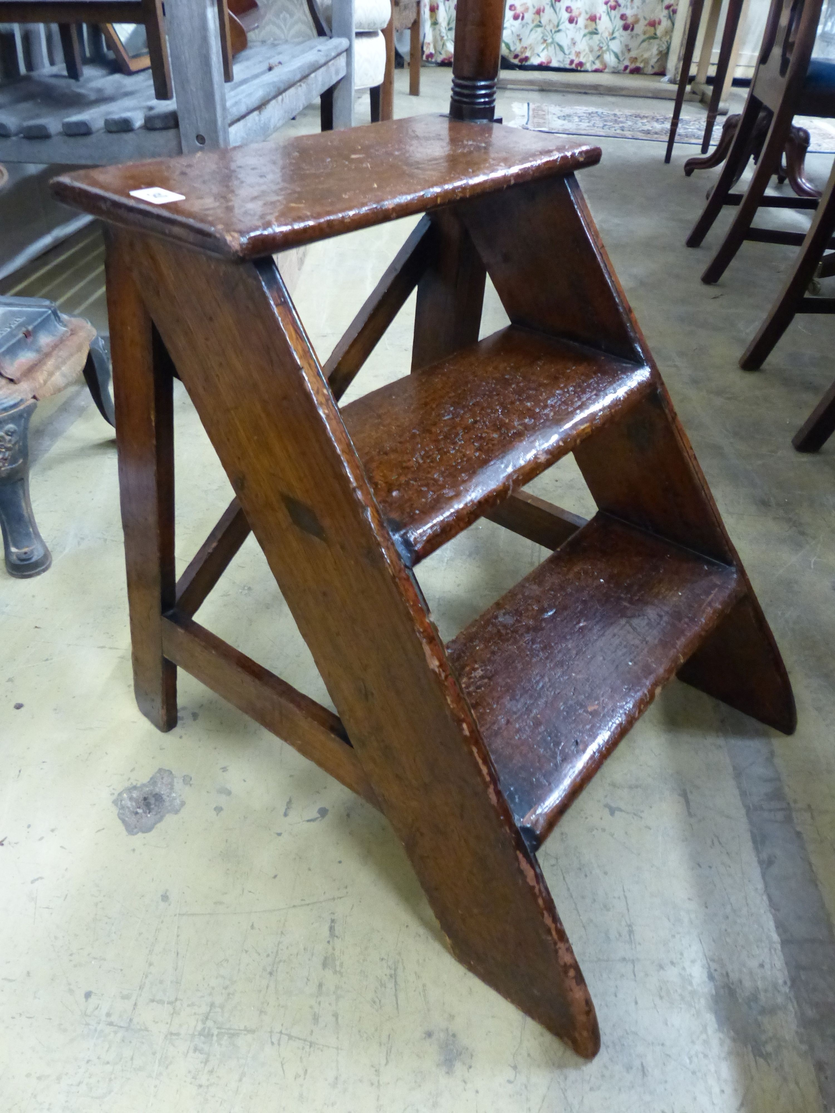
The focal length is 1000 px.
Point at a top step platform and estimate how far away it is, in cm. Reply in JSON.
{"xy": [320, 183], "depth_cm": 78.5}
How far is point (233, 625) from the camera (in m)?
1.225
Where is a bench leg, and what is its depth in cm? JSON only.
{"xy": [144, 487], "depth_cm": 92.7}
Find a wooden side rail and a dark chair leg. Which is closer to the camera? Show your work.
Wooden side rail: pixel (265, 699), depth ≈ 94.5 cm
Dark chair leg: pixel (751, 197), depth ≈ 213.3 cm
Compare the depths: 94.5 < 213.3
Answer: wooden side rail
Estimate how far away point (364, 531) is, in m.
0.730
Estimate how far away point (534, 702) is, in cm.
90.1
